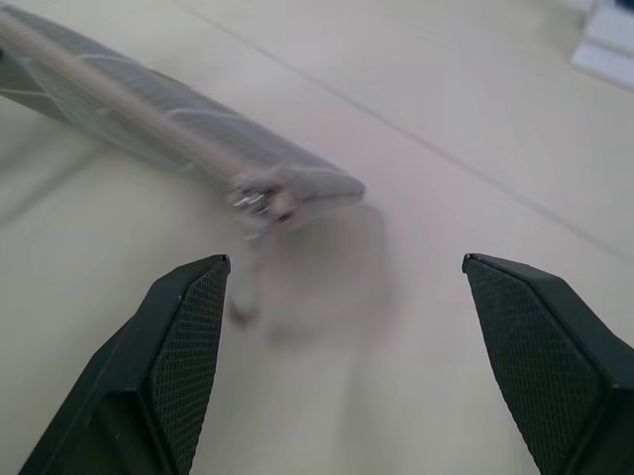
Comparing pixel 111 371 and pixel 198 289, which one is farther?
pixel 198 289

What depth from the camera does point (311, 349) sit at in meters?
0.186

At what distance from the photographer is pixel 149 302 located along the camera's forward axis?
70 millimetres

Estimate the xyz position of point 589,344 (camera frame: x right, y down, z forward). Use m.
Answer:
(0.043, 0.017, 0.060)

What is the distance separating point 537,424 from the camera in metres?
0.070

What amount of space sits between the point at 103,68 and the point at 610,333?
15.7cm

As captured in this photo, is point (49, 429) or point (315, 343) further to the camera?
point (315, 343)

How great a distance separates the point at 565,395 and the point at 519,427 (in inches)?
0.70

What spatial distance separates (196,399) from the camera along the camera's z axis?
0.073 metres

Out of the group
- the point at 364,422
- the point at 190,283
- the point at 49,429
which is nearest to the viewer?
the point at 49,429

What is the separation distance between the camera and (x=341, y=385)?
0.588 feet

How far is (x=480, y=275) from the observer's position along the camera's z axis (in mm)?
95

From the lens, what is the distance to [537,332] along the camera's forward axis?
69 mm

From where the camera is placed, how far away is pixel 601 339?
6.1 centimetres

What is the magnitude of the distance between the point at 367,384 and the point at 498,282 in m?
0.114

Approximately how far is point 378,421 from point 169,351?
0.442 feet

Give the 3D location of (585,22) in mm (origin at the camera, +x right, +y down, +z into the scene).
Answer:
(281, -222, 402)

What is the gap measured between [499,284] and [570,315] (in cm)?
1.9

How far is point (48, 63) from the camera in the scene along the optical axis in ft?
0.453

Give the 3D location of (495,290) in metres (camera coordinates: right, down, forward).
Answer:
(0.040, 0.012, 0.086)

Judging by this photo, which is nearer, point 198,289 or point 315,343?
point 198,289

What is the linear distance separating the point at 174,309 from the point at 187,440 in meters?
0.023

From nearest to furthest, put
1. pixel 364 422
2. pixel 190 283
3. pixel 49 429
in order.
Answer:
pixel 49 429 → pixel 190 283 → pixel 364 422
